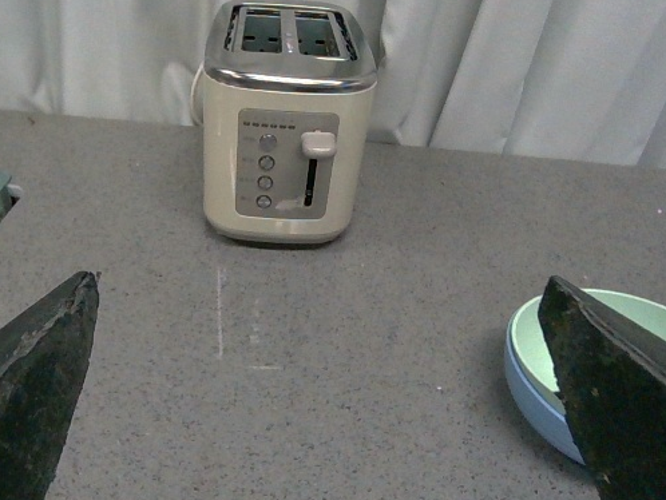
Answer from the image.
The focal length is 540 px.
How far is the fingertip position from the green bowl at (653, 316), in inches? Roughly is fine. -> 16 in
